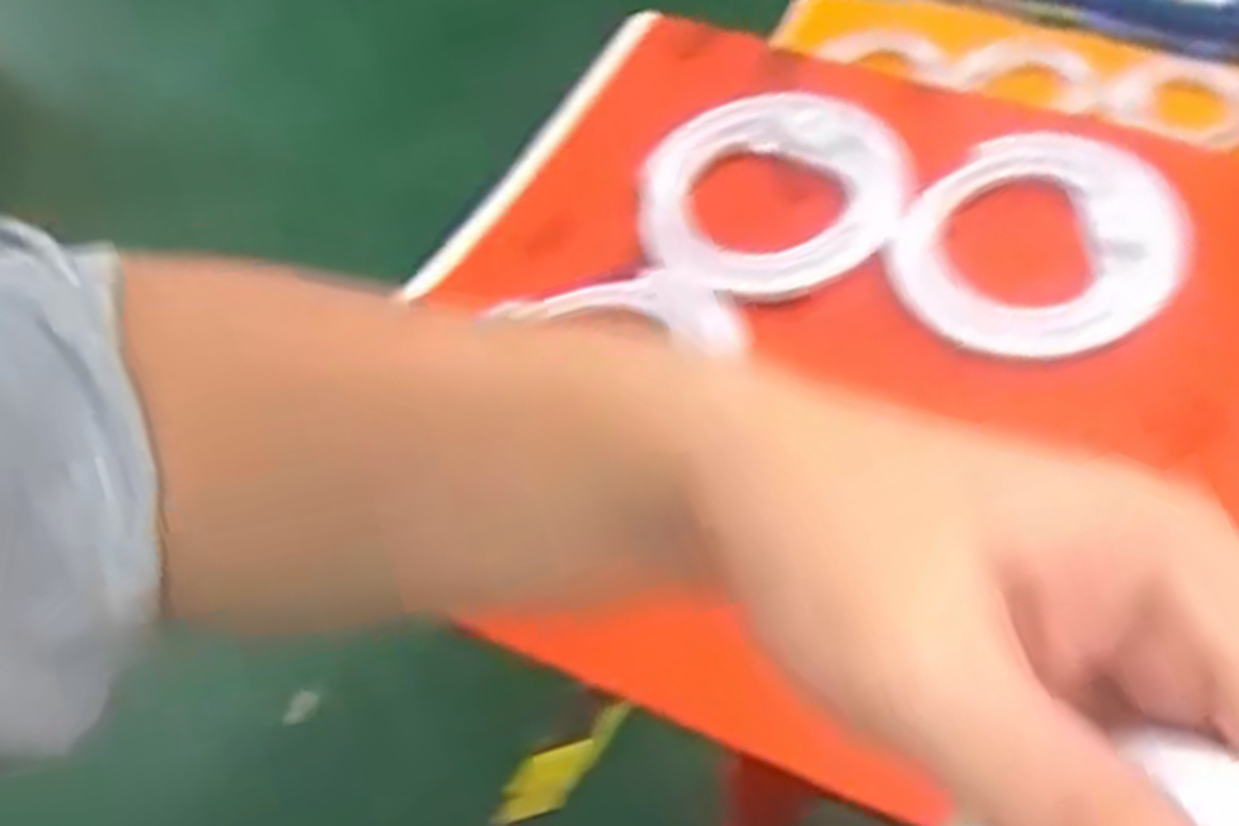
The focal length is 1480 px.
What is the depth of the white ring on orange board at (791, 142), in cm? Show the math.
Edge pixels: (637, 196), (908, 196)
Real size ≈ 13.9 cm
Size in the image = 908 - 637 = 271 px
Distance from the camera = focal length × real size / size in the image = 1480 × 13.9 / 271 = 75.9 cm
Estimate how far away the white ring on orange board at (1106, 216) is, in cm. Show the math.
Edge pixels: (883, 250), (1191, 250)
Real size ≈ 14.7 cm
Size in the image = 1191 - 883 = 308 px
Distance from the camera = focal length × real size / size in the image = 1480 × 14.7 / 308 = 70.6 cm
